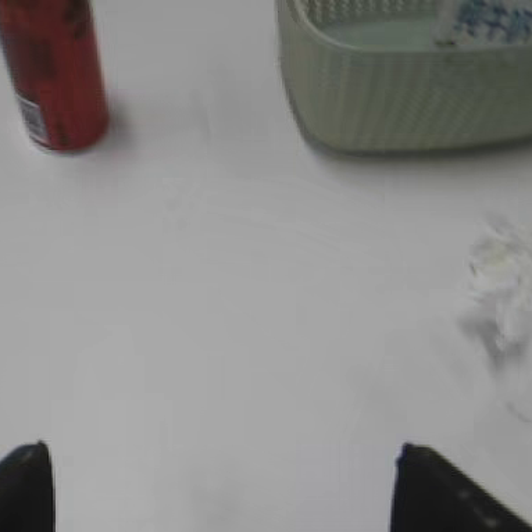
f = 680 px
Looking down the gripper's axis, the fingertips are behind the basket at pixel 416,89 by 325 mm.
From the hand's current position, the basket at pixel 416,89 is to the right.
